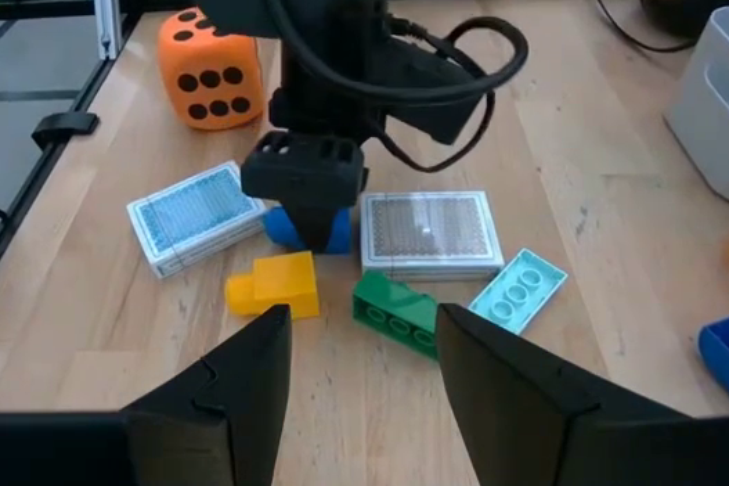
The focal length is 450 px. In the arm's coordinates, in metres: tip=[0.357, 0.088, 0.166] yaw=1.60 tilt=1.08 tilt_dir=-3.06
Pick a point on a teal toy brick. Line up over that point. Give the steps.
Teal toy brick: at (519, 292)
Going straight down, the gripper lands at: (373, 485)
Offset right in the image ≈ 0.100 m
Offset up in the image ≈ 0.104 m
Image right, in the arm's axes = (cos(yaw), sin(yaw)) = (cos(1.60), sin(1.60)) = (-0.029, 1.000)
Image up, in the arm's axes = (-sin(yaw), cos(yaw)) = (-1.000, -0.029)
Move = offset right × image right + offset up × image up = 0.100 × (-0.029, 1.000) + 0.104 × (-1.000, -0.029) = (-0.107, 0.097) m
New position = tip + move = (0.357, 0.088) + (-0.107, 0.097) = (0.250, 0.185) m
Length of the move = √((-0.107)² + 0.097²) = 0.144 m
Already lined up (within 0.02 m)? 0.144 ≥ 0.02, so no
